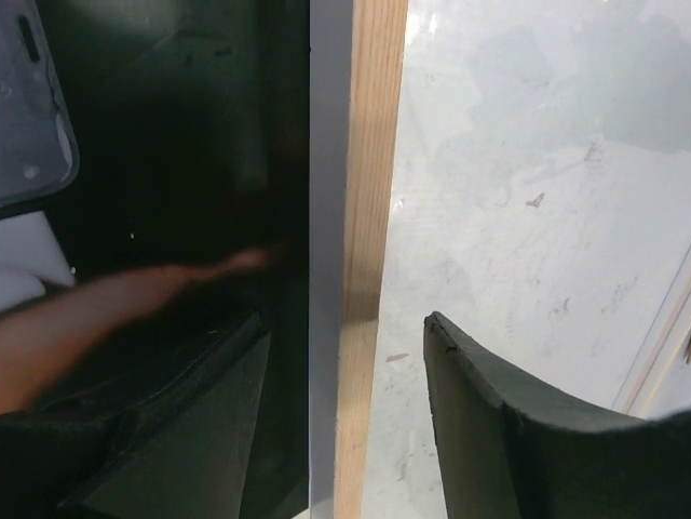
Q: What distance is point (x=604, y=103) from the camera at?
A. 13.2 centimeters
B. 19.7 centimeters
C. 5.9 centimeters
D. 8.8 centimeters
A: B.
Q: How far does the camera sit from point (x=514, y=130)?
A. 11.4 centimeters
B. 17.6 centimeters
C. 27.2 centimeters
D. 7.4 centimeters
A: B.
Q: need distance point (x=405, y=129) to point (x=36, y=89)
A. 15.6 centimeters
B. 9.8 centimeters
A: B.
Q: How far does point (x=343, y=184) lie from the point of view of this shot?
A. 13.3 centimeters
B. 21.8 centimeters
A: A.
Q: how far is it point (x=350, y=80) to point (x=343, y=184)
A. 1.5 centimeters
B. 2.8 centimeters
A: B.
